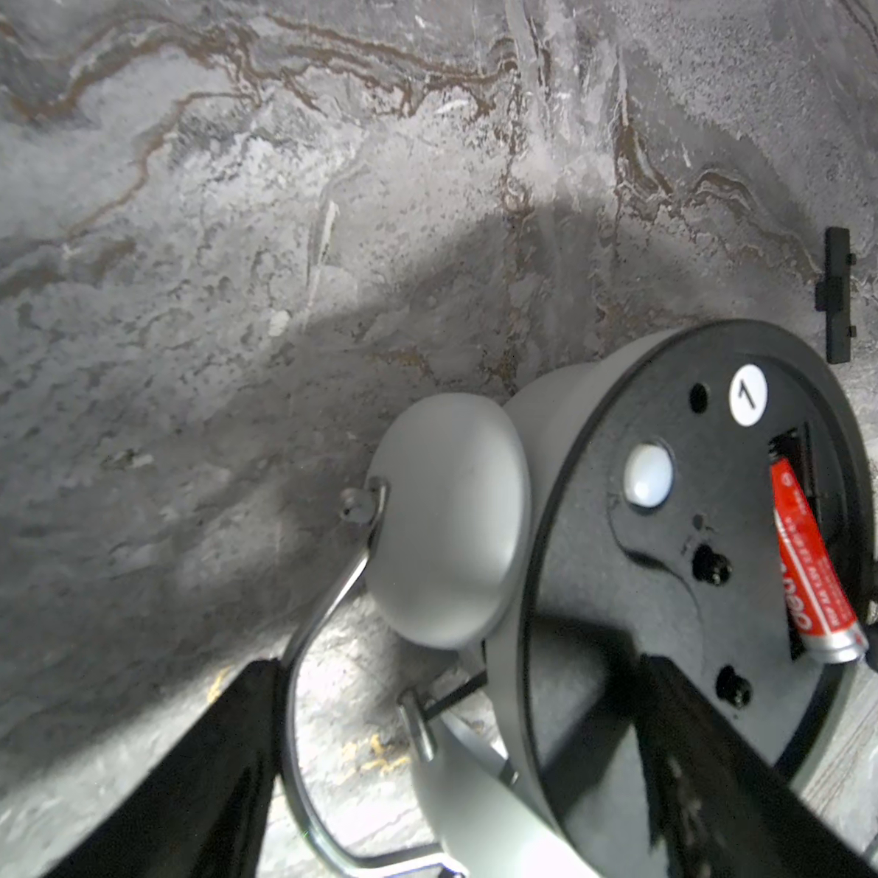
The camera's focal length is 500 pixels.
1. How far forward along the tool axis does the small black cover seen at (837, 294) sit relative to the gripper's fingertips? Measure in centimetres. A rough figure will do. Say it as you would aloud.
fifteen centimetres
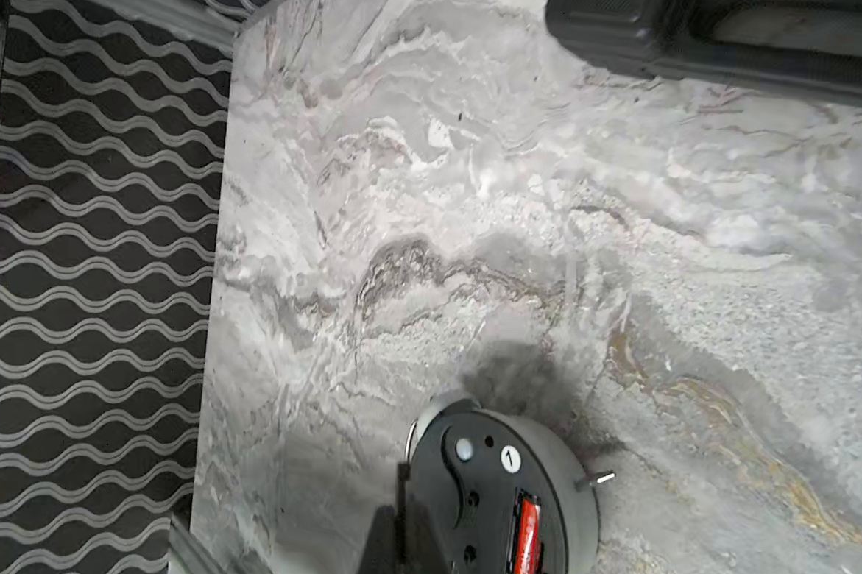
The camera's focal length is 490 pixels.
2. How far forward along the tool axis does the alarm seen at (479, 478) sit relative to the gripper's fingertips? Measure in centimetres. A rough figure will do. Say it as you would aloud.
fifteen centimetres
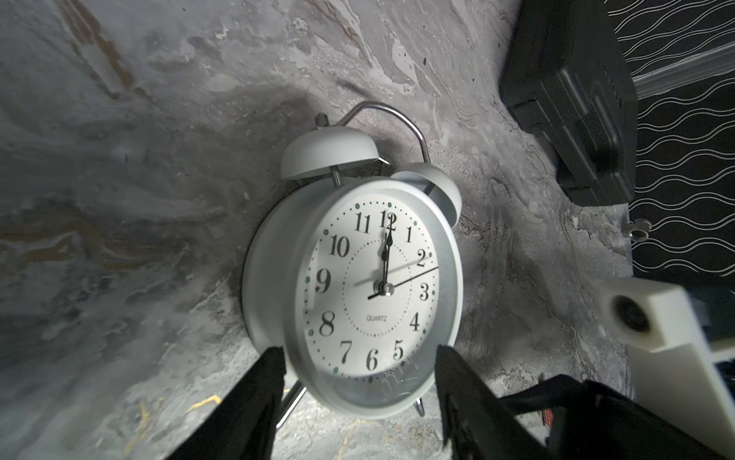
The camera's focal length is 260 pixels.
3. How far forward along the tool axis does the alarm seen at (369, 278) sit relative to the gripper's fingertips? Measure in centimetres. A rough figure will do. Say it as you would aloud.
three centimetres
